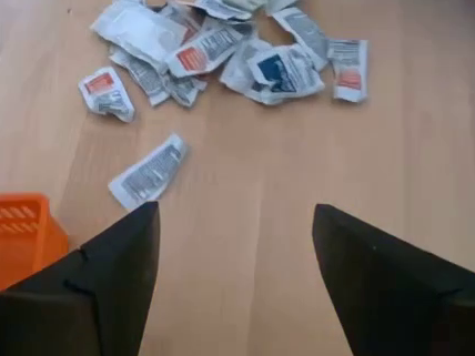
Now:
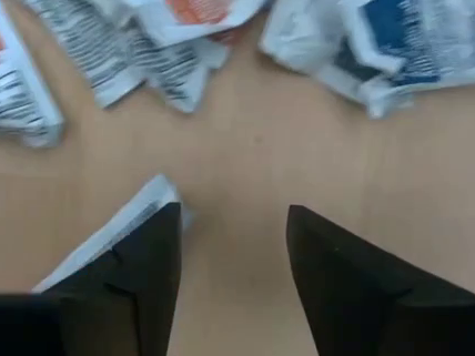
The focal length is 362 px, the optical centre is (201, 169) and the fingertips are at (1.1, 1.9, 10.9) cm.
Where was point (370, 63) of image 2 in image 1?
[261, 82]
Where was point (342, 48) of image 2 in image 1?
[253, 80]
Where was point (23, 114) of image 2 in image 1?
[120, 105]
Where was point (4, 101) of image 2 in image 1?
[113, 100]
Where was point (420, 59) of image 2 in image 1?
[287, 84]
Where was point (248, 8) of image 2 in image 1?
[214, 65]
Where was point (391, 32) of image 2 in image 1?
[272, 73]
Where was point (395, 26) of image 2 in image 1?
[275, 71]
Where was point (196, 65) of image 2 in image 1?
[193, 88]
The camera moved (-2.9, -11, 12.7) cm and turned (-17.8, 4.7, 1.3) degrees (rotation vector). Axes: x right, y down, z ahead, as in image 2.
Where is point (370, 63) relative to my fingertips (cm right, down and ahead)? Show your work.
Match in image 1: (261, 82)
Lens distortion: small
Corrected for the turn = (261, 82) rotated by (17.8, -4.7, -1.3) degrees = (233, -51)
Shift in x = 233 - 370 = -137 px
Pixels from centre = 233 - 201 = 32 px
Depth = (focal length * move right - pixels from centre * move ahead) / shift = (362 * (-2.9) - 32 * 12.7) / (-137) = (-1049.8 - 406.4) / (-137) = -1456.2 / (-137) = 10.6 cm
Right of the camera = (x - centre x) * depth / focal length = (370 - 201) * 10.6 / 362 = 4.9 cm
Down from the camera = (y - centre y) * depth / focal length = (63 - 169) * 10.6 / 362 = -3.1 cm
Offset = (right, down, depth) - fingertips = (4.9, -3.1, 10.6) - (1.1, 1.9, 10.9) = (3.8, -5.0, -0.3) cm
If I closed now, would that point be between the fingertips? no
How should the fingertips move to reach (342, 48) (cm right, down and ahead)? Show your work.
Match in image 1: (253, 80)
Lens distortion: small
Corrected for the turn = (253, 80) rotated by (17.8, -4.7, -1.3) degrees = (224, -53)
Shift in x = 224 - 342 = -118 px
Pixels from centre = 224 - 201 = 23 px
Depth = (focal length * move right - pixels from centre * move ahead) / shift = (362 * (-2.9) - 23 * 12.7) / (-118) = (-1049.8 - 292.1) / (-118) = -1341.9 / (-118) = 11.4 cm
Right of the camera = (x - centre x) * depth / focal length = (342 - 201) * 11.4 / 362 = 4.4 cm
Down from the camera = (y - centre y) * depth / focal length = (48 - 169) * 11.4 / 362 = -3.8 cm
Offset = (right, down, depth) - fingertips = (4.4, -3.8, 11.4) - (1.1, 1.9, 10.9) = (3.3, -5.7, 0.5) cm
If I closed now, would that point be between the fingertips? no
